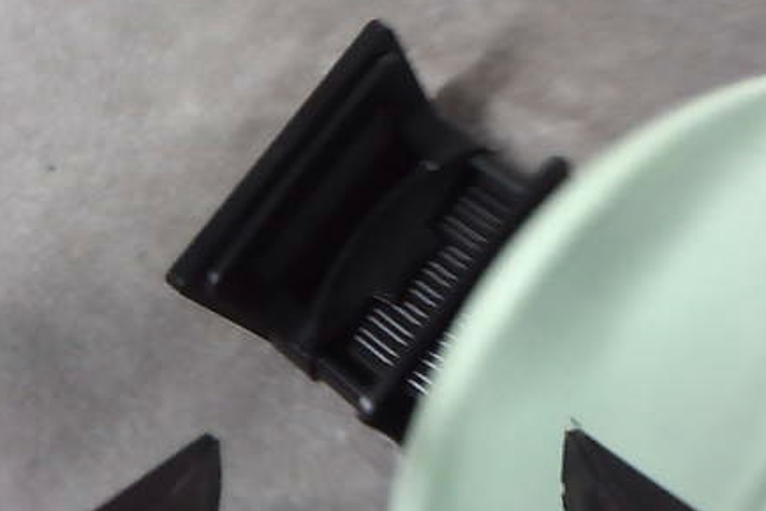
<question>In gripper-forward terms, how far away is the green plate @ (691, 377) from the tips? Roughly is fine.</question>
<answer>89 millimetres</answer>
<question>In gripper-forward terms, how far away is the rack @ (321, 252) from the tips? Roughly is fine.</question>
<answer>179 millimetres</answer>
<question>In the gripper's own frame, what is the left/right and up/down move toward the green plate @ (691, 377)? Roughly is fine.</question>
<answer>83 millimetres right, then 35 millimetres down</answer>
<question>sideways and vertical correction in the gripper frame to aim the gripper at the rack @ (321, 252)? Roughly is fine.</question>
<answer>26 millimetres left, then 31 millimetres down</answer>
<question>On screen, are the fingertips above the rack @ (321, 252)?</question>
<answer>no</answer>
